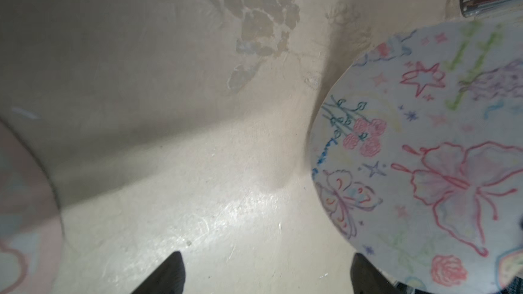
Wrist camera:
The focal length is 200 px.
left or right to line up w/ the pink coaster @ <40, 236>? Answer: Left
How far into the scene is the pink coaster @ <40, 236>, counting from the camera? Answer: 104 millimeters
